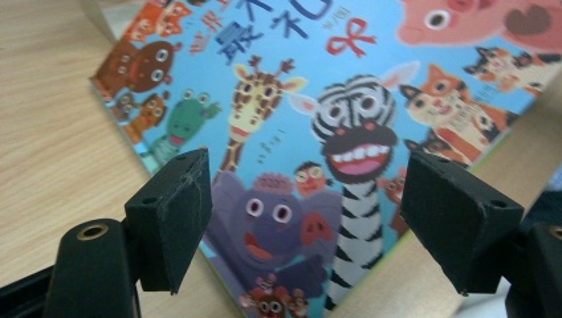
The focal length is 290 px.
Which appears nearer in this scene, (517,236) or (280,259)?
(517,236)

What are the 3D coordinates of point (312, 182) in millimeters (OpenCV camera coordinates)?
(17, 12, 152)

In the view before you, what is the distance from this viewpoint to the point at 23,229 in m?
0.16

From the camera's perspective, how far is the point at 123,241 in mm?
61

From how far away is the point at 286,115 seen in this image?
6.58 inches

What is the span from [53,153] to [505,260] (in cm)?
25.1

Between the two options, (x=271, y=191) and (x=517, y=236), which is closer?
(x=517, y=236)

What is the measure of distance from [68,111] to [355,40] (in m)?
0.22

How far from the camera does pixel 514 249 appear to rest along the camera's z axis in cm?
6.5

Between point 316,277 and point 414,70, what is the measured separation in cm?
11.5

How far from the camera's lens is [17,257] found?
15.2cm

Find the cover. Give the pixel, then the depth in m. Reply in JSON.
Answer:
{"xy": [332, 100], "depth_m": 0.159}

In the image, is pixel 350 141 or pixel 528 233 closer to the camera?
pixel 528 233

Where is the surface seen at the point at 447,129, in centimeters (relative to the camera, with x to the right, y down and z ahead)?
(7.9, -1.4, 13.4)

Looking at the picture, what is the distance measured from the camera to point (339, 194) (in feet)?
0.47

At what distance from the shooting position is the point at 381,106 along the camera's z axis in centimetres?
14.8

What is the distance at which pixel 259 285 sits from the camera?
14.7 centimetres

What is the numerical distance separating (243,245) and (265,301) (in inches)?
1.19
